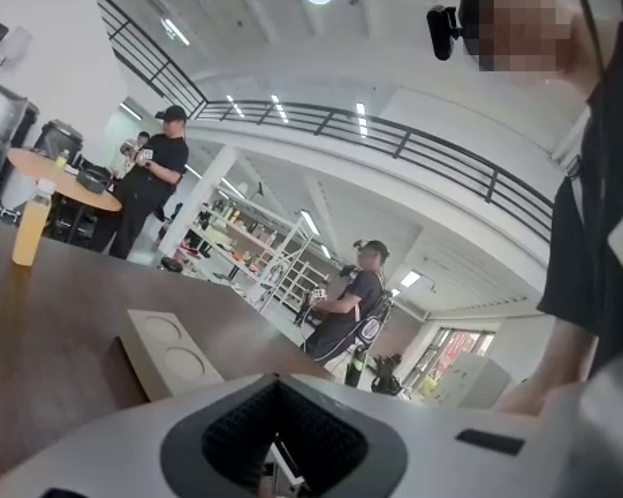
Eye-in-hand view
**Question:** Tell me by how much point (341, 123) is farther from the camera than the box at (168, 356). Use m. If it isn't there, say "not visible".
**Answer:** 2.75 m

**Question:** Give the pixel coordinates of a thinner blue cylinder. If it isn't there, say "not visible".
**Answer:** not visible

